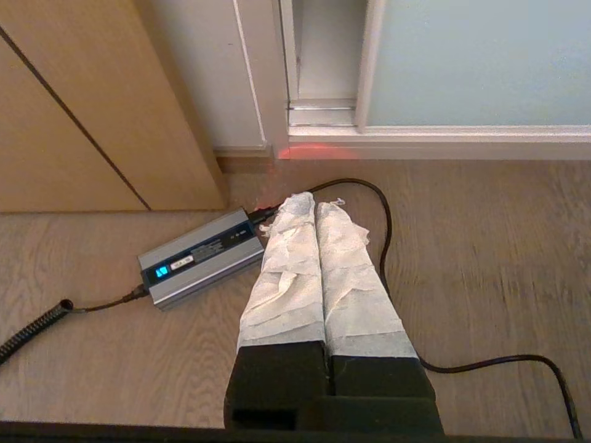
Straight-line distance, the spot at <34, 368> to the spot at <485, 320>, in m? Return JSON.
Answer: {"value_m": 0.834}
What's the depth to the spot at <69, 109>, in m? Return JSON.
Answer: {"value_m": 0.542}
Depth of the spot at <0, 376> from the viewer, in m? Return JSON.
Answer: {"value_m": 0.715}
